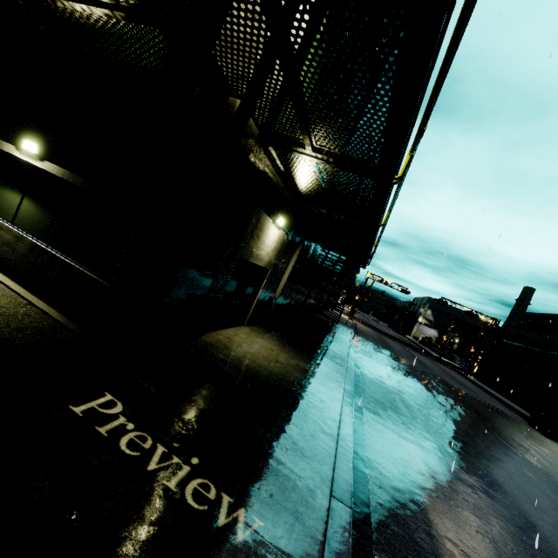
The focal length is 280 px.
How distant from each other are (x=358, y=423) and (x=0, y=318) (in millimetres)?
7877

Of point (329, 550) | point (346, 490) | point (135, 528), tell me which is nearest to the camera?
point (135, 528)

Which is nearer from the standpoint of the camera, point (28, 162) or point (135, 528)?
point (135, 528)

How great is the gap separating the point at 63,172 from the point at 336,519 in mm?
7920

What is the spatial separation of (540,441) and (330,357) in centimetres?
1518

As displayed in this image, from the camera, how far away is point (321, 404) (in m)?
6.81

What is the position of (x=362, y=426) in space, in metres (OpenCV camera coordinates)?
(2.13, 3.78, 7.14)

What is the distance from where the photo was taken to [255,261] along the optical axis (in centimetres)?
888

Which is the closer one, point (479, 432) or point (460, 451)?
point (460, 451)

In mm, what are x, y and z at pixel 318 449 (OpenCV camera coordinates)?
(697, 2995, 4902)

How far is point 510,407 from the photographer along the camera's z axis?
2575cm

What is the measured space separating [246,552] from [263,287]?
27.7 ft

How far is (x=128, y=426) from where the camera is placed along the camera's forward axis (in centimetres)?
351

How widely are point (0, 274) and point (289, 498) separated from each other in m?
7.38

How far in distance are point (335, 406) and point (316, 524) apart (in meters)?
3.89

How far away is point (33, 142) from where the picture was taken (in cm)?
615

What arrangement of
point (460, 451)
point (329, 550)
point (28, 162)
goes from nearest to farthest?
point (329, 550) < point (28, 162) < point (460, 451)

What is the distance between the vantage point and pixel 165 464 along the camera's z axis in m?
3.22

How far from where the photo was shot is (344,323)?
31203mm

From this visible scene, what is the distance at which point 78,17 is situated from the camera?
4.68 m

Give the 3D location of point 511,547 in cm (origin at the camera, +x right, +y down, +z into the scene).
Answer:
(427, 492, 512)

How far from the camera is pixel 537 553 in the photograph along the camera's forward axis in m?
5.31

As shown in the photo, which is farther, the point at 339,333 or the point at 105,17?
the point at 339,333
